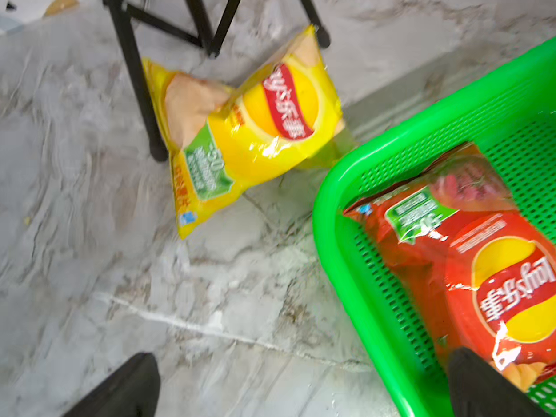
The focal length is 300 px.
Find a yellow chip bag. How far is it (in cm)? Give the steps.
Location: (240, 135)
Edge pixels: (167, 147), (341, 111)
Apparent span = sqrt((341 - 167)^2 + (147 - 111)^2) = 178 px
True span: about 16.9 cm
Distance from the camera = focal length * true span / apparent span = 300 * 16.9 / 178 = 28.5 cm
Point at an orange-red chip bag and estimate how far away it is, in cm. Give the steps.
Location: (477, 266)
Edge pixels: (419, 311), (541, 233)
Apparent span = sqrt((541 - 419)^2 + (311 - 233)^2) = 145 px
True span: about 12.1 cm
Distance from the camera = focal length * true span / apparent span = 300 * 12.1 / 145 = 25.0 cm
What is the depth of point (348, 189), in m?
0.25
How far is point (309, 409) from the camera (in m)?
0.29
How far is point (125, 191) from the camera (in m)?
0.34
